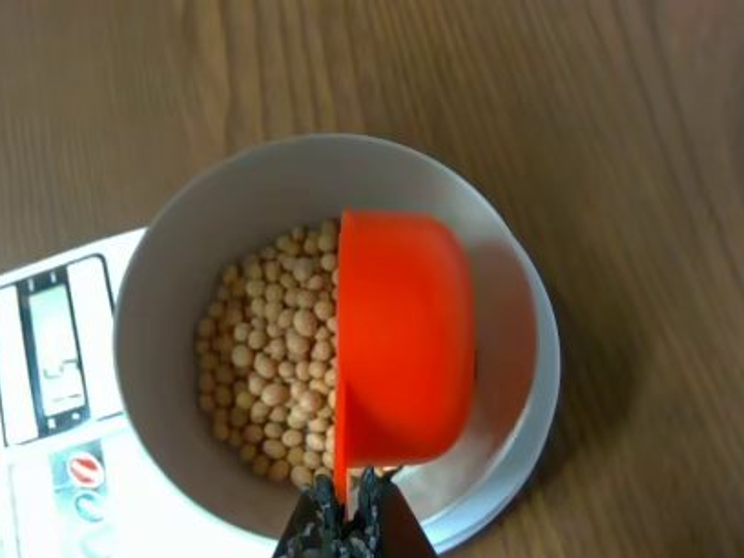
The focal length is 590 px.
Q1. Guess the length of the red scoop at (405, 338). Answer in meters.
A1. It comes to about 0.058 meters.

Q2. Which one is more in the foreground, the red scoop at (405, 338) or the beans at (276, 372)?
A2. That's the red scoop.

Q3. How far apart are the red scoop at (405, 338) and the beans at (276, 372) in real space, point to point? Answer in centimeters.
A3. I get 8.3 centimeters.

